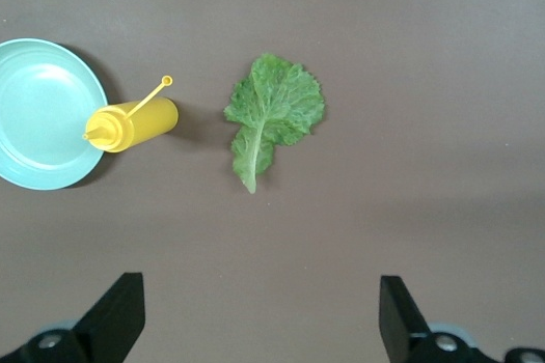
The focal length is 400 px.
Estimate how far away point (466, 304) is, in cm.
56.1
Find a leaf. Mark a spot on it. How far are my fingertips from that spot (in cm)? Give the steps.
Where the fingertips would meet: pixel (265, 284), depth ≈ 16.4 cm
Leaf: pixel (276, 103), depth ≈ 51.0 cm
Forward = object depth - fingertip depth = 51.0 - 16.4 = 34.6 cm
Right of the fingertips ≈ -0.9 cm
Down from the fingertips ≈ -10.5 cm
Total distance = √(forward² + right² + down²) = √(34.6² + (-0.9)² + (-10.5)²) = 36.2 cm
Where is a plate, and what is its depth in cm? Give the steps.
Location: (32, 94)
Edge pixels: (27, 187), (39, 39)
Apparent size = √((39 - 27)² + (187 - 39)²) = 148 px
True size ≈ 19.8 cm
Depth = focal length · true size / apparent size = 400 · 19.8 / 148 = 53.5 cm
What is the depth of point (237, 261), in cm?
56.7
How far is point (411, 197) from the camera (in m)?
0.54
